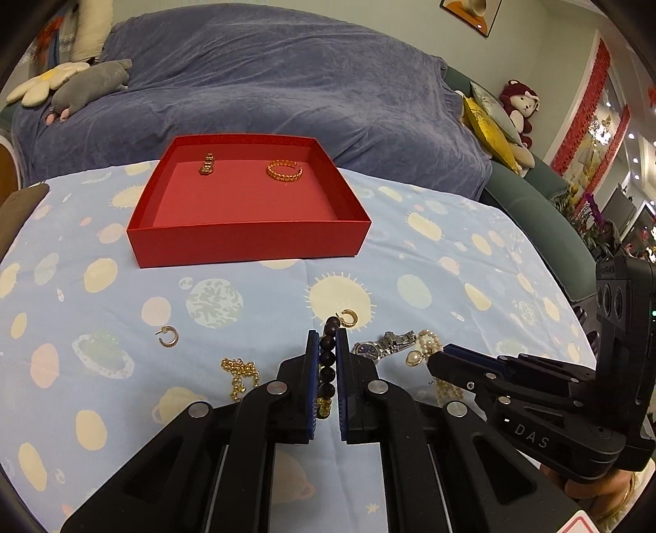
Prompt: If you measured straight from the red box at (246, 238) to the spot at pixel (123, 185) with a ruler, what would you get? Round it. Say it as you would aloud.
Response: twenty-six centimetres

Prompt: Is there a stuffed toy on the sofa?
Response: Yes, there is a stuffed toy on the sofa.

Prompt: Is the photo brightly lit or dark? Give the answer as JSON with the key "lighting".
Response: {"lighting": "brightly lit"}

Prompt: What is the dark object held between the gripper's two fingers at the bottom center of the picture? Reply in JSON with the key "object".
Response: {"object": "a string of black beads"}

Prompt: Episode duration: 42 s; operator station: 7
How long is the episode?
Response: 42 s

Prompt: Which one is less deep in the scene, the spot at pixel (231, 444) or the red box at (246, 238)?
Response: the spot at pixel (231, 444)

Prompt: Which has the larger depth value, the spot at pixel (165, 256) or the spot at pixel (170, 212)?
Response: the spot at pixel (170, 212)

